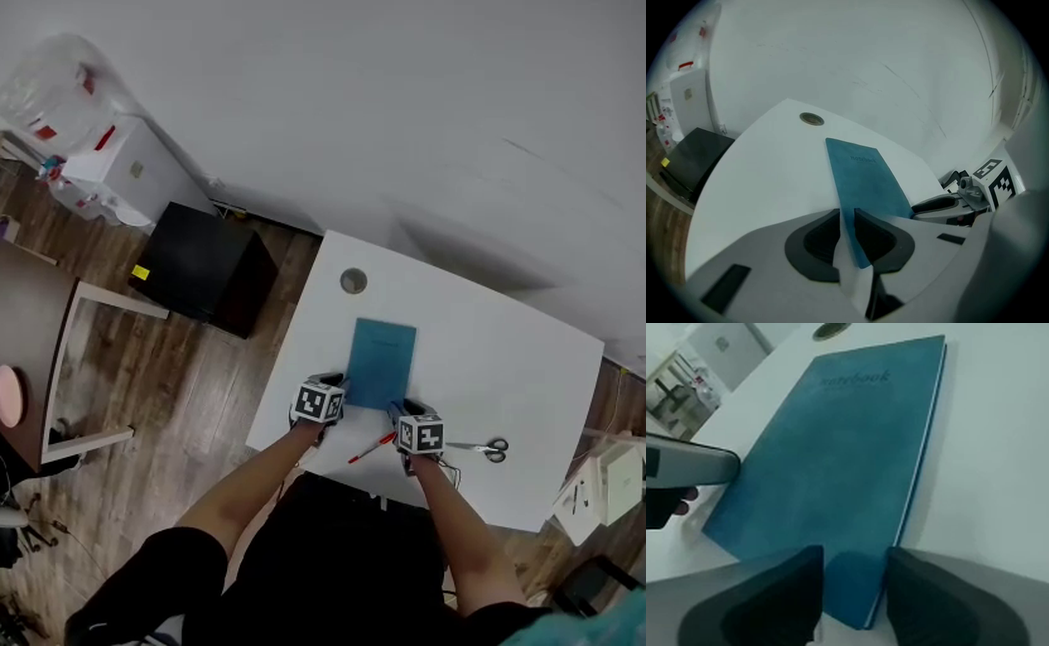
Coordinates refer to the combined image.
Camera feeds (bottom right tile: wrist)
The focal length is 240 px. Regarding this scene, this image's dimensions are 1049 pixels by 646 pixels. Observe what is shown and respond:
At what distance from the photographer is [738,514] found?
163 mm

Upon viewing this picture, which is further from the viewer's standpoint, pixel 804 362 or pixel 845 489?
pixel 804 362

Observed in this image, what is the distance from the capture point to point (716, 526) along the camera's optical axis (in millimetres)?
171

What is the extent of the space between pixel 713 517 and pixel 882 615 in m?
0.144

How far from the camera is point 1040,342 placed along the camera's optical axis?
13.2 cm

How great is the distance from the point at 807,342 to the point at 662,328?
2353 mm

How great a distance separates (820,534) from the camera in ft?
0.457

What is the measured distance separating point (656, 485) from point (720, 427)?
0.165 m

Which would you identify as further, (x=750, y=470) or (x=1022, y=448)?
(x=750, y=470)

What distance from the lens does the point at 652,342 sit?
220.0 cm

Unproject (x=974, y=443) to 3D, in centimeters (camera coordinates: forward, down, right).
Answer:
(12.7, -2.2, 7.4)

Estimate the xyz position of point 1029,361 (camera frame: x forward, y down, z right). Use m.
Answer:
(0.131, -0.083, 0.134)

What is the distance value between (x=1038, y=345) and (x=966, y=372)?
0.218 feet

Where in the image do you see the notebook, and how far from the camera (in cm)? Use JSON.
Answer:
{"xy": [843, 450], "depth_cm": 15.2}

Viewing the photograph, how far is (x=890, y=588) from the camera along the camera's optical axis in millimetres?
112

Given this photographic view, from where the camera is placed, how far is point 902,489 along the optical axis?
131 millimetres

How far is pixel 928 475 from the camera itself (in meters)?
0.132

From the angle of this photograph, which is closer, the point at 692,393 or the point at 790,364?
the point at 790,364
